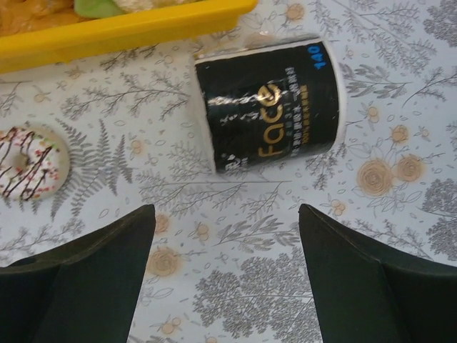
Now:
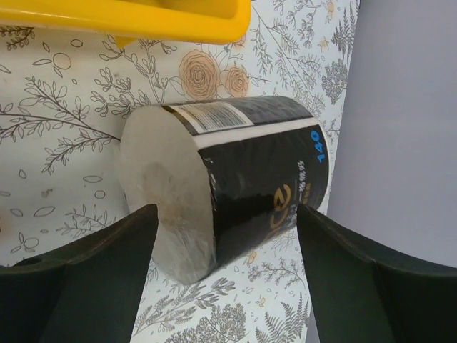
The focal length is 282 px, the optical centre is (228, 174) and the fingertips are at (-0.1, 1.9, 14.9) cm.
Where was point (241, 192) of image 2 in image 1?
[224, 88]
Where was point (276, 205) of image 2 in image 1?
[261, 98]
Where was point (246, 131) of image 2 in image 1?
[237, 53]
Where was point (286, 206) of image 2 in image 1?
[278, 103]
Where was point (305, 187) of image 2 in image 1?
[298, 88]
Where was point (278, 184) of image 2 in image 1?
[263, 83]
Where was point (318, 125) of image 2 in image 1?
[322, 42]
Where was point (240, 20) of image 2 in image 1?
out of view
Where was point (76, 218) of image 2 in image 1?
[177, 149]
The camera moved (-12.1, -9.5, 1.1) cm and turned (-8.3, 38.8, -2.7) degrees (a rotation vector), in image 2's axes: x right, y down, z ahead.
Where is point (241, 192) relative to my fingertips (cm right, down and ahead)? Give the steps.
In image 1: (224, 88)
Lens distortion: small
With the camera's turn undone = (224, 88) rotated by (8.3, -38.8, 2.7) degrees = (-7, -1)
Shift in x = -7 - 241 = -248 px
Pixels from centre = -7 - 228 = -235 px
Depth = (focal length * move right - pixels from centre * move ahead) / shift = (282 * (-12.1) - (-235) * 1.1) / (-248) = (-3412.2 - (-258.5)) / (-248) = -3153.7 / (-248) = 12.7 cm
Right of the camera = (x - centre x) * depth / focal length = (241 - 228) * 12.7 / 282 = 0.6 cm
Down from the camera = (y - centre y) * depth / focal length = (192 - 174) * 12.7 / 282 = 0.8 cm
Offset = (right, down, depth) - fingertips = (0.6, 0.8, 12.7) - (-0.1, 1.9, 14.9) = (0.7, -1.1, -2.2) cm
Would closing now pinch that exact spot? no
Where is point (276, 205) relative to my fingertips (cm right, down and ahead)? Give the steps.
In image 1: (261, 98)
Lens distortion: small
With the camera's turn undone = (261, 98) rotated by (8.3, -38.8, 2.7) degrees = (52, 29)
Shift in x = 52 - 276 = -224 px
Pixels from centre = 52 - 228 = -176 px
Depth = (focal length * move right - pixels from centre * move ahead) / shift = (282 * (-12.1) - (-176) * 1.1) / (-224) = (-3412.2 - (-193.6)) / (-224) = -3218.6 / (-224) = 14.4 cm
Right of the camera = (x - centre x) * depth / focal length = (276 - 228) * 14.4 / 282 = 2.5 cm
Down from the camera = (y - centre y) * depth / focal length = (205 - 174) * 14.4 / 282 = 1.6 cm
Offset = (right, down, depth) - fingertips = (2.5, 1.6, 14.4) - (-0.1, 1.9, 14.9) = (2.6, -0.3, -0.5) cm
Would closing now pinch that exact spot? maybe
